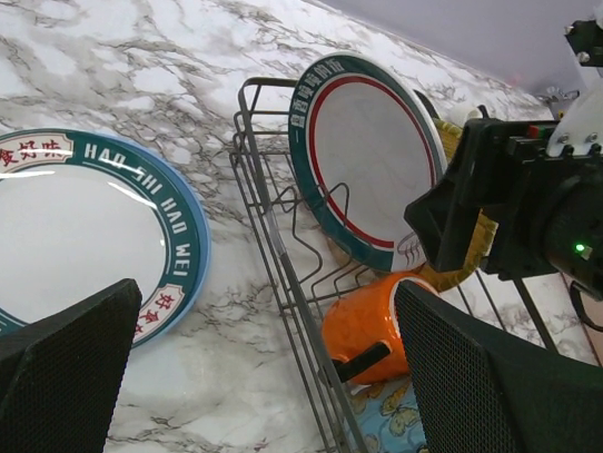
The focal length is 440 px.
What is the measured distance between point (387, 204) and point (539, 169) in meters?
0.164

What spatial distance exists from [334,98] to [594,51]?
0.677 feet

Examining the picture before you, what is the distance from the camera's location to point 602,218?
0.720 ft

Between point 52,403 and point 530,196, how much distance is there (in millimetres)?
245

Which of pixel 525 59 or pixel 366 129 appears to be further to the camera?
pixel 525 59

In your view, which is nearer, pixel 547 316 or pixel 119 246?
pixel 119 246

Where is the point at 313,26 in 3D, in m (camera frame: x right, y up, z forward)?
(0.018, 0.308, 0.675)

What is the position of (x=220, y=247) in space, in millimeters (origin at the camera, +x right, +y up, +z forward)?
(-80, -21, 430)

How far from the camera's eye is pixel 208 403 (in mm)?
359

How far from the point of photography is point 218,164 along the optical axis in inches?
18.60

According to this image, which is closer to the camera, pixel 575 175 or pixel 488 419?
pixel 488 419

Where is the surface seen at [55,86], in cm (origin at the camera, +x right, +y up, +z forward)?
(-24.2, 13.7, 41.7)

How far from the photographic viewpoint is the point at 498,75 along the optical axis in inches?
36.15

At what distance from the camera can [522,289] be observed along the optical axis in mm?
457

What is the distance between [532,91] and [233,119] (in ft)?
2.494

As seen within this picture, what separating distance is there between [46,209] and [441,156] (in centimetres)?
31.6

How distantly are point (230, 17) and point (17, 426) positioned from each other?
0.604 meters

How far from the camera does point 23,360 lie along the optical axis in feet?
0.271

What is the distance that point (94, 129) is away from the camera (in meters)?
0.417

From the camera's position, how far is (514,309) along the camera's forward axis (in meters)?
0.610

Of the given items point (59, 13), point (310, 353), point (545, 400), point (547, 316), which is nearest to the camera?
point (545, 400)

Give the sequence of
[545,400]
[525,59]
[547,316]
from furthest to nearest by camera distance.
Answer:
[525,59] > [547,316] > [545,400]

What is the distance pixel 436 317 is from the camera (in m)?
0.113
